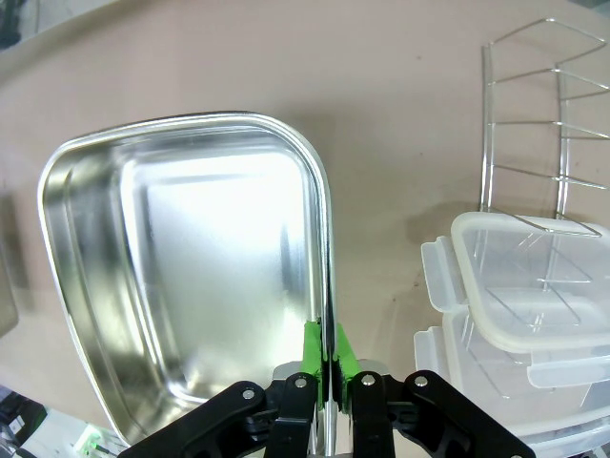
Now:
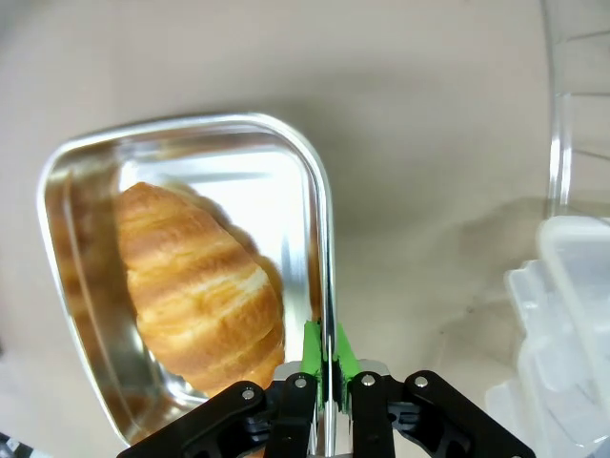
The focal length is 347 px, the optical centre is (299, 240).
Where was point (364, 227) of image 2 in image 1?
[337, 216]
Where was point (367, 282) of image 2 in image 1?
[338, 257]
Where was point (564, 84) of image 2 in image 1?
[493, 116]
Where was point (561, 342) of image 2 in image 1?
[453, 286]
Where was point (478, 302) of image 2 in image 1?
[422, 278]
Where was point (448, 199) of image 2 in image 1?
[396, 199]
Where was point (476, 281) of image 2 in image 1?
[419, 260]
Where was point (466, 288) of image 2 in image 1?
[411, 266]
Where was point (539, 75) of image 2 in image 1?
[471, 111]
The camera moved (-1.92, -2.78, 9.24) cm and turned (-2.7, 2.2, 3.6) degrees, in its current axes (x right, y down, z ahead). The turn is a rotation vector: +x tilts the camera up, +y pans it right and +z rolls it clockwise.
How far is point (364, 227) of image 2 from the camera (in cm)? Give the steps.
Match in image 1: (337, 216)
Lens distortion: small
Without the rotation = (337, 216) rotated by (2.7, -2.2, -3.6) degrees = (322, 198)
Parallax in x = 322 - 364 = -42 px
Pixels from centre = 322 - 299 = 23 px
Depth = (focal length · move right - pixels from centre · move ahead) / parallax = (347 · (-1.92) - 23 · 9.24) / (-42) = (-666.24 - 212.52) / (-42) = -878.76 / (-42) = 20.9 cm
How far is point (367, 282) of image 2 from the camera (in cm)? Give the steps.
Match in image 1: (338, 257)
Lens distortion: small
Without the rotation = (338, 257) rotated by (2.7, -2.2, -3.6) degrees = (325, 239)
Parallax in y = 239 - 282 = -43 px
Pixels from centre = 239 - 240 = -1 px
Depth = (focal length · move down - pixels from centre · move ahead) / parallax = (347 · (-2.78) - (-1) · 9.24) / (-43) = (-964.66 - (-9.24)) / (-43) = -955.42 / (-43) = 22.2 cm
